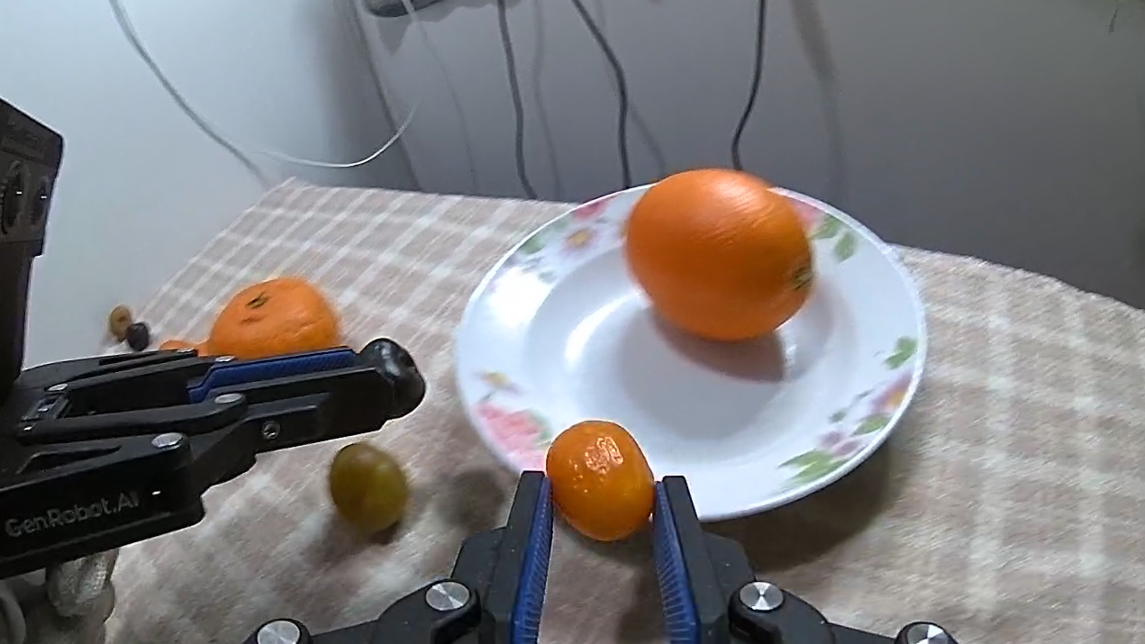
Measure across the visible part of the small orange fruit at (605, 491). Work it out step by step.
Real span: about 2.8 cm
Edge pixels: (571, 426), (628, 534)
Apparent span = sqrt((628 - 571)^2 + (534 - 426)^2) = 122 px
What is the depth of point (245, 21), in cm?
39.4
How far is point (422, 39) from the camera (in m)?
0.496
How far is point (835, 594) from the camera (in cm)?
15.0
